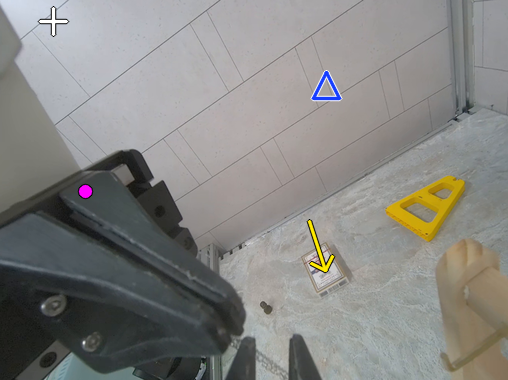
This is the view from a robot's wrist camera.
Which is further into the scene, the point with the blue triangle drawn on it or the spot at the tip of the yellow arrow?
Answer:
the point with the blue triangle drawn on it
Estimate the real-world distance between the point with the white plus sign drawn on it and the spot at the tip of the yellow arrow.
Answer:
approximately 0.648 meters
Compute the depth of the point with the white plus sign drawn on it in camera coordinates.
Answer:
approximately 0.496 meters
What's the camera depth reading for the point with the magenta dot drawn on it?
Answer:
approximately 0.110 meters
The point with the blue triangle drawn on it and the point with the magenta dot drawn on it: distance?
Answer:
approximately 0.570 meters
